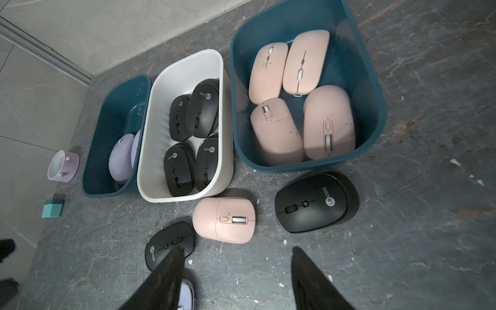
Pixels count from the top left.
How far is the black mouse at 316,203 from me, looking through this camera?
8.0 in.
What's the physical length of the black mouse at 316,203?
3.5 in.
